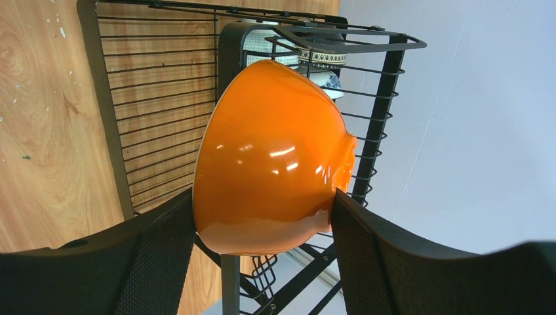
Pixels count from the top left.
Not the length, the width: how wide is the glossy orange ceramic bowl? Give it in centimeters. Number only. -> 6.0
If I'm looking through this camera, how far away is the glossy orange ceramic bowl? Give it in centimeters. Number only. -> 11.0
What is the longest measurement of the glossy orange ceramic bowl? Give it in centimeters. Number only. -> 8.5
